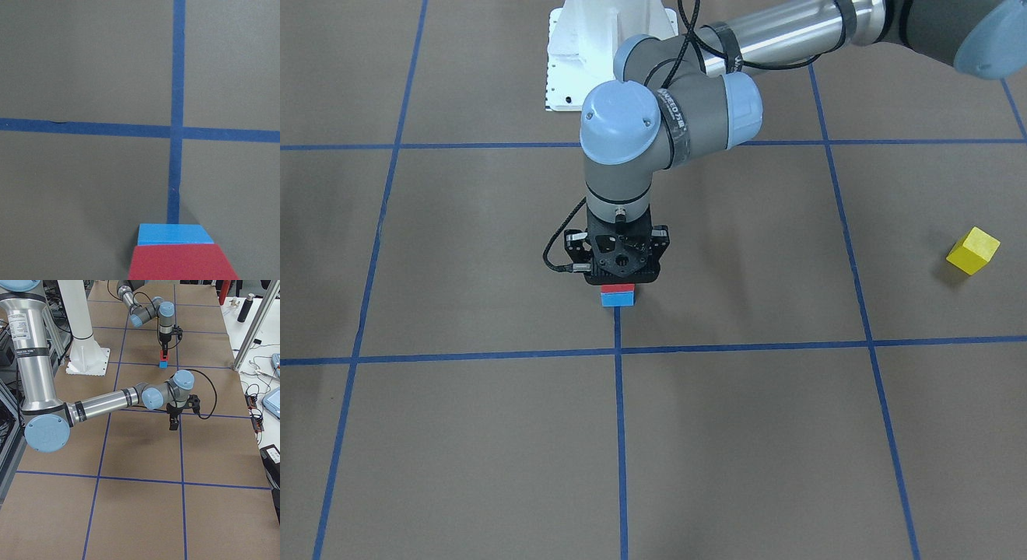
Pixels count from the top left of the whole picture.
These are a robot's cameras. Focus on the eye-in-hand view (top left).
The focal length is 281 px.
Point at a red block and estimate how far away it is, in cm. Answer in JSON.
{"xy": [182, 268], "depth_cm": 14.2}
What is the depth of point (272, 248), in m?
0.234
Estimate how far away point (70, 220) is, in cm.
22.8
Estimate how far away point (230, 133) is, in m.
0.235
